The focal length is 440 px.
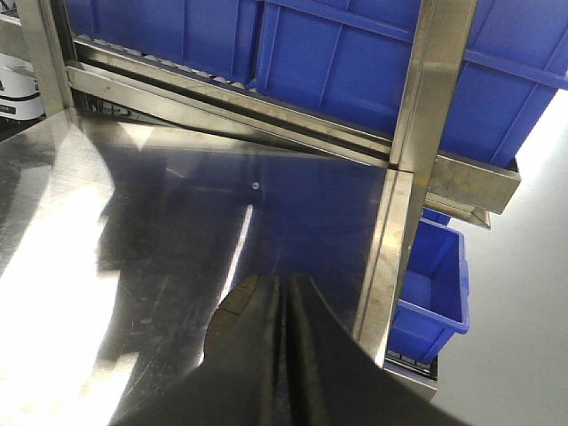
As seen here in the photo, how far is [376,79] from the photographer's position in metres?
0.70

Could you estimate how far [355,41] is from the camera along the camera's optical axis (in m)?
0.68

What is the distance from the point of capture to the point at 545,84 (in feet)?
2.04

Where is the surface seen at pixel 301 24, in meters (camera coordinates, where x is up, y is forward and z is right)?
(0.271, 0.690, 0.026)

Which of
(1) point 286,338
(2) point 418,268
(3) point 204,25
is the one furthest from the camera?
(2) point 418,268

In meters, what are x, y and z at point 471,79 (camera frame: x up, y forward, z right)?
(0.175, 0.655, 0.276)

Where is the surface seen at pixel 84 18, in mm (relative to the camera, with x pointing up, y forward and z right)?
(345, 850, -383)

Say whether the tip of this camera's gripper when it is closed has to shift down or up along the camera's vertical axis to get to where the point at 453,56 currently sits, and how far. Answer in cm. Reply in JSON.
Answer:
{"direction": "up", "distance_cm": 20.7}

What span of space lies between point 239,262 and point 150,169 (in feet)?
0.76

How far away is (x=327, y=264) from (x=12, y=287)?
1.039 feet

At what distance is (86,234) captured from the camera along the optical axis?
50.1 cm

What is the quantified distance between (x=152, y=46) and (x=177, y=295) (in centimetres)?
57.7

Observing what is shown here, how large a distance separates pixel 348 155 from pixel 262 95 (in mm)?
186

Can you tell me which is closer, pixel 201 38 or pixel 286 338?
pixel 286 338

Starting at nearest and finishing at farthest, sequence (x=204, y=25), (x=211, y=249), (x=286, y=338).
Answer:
(x=286, y=338)
(x=211, y=249)
(x=204, y=25)

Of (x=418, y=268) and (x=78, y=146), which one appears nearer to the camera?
(x=78, y=146)

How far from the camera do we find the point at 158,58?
0.85 metres

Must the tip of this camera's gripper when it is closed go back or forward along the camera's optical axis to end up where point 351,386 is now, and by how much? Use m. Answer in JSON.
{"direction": "back", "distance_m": 0.052}

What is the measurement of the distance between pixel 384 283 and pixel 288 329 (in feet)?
1.25

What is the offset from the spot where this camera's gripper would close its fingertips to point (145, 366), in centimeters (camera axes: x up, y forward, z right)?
(-11.1, 25.0, -11.6)

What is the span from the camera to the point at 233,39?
77.6 centimetres

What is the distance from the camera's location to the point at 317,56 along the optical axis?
0.71 m

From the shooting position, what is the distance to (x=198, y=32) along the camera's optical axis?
791mm

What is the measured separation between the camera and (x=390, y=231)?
0.54 metres

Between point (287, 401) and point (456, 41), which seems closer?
point (287, 401)

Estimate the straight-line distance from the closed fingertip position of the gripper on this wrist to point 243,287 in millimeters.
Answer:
319

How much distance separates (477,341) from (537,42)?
1036 mm
